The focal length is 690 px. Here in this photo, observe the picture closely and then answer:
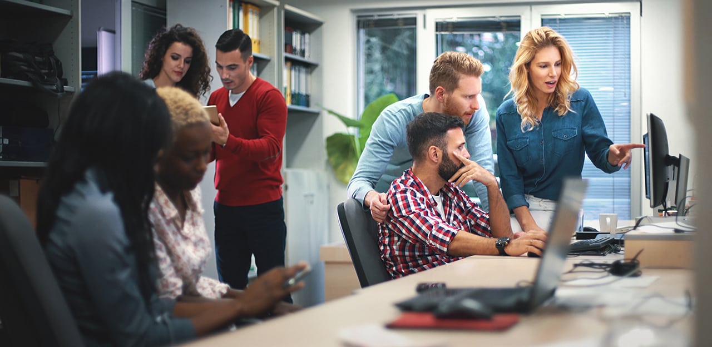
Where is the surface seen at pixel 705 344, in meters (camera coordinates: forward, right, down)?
(0.91, 0.46, 0.23)

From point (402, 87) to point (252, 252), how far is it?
2.77 meters

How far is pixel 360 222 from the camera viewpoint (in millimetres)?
2244

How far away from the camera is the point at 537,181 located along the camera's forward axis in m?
2.85

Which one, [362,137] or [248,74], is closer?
[248,74]

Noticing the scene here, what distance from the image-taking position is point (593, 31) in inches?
208

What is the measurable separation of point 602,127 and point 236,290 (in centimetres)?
177

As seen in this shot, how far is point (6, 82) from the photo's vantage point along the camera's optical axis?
307 centimetres

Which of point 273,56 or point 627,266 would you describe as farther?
point 273,56

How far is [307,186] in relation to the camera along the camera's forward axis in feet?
16.8

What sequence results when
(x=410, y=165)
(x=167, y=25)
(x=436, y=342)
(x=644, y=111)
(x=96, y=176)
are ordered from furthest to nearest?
(x=644, y=111) > (x=167, y=25) > (x=410, y=165) > (x=96, y=176) > (x=436, y=342)

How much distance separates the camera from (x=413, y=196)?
2.26 metres

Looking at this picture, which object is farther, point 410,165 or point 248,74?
point 248,74

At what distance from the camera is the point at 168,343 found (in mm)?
1225

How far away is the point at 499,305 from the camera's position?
1.18 m

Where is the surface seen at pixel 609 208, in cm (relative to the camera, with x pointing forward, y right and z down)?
(527, 194, 27)

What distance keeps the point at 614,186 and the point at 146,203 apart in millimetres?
4598

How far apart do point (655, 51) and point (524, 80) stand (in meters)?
2.78

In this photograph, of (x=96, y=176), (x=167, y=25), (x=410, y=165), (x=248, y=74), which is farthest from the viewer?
(x=167, y=25)

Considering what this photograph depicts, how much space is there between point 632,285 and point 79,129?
1190 mm

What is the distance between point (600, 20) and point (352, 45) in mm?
1940

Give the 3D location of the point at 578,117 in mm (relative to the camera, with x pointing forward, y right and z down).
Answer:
(2838, 920, -231)

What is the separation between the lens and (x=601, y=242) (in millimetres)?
2270
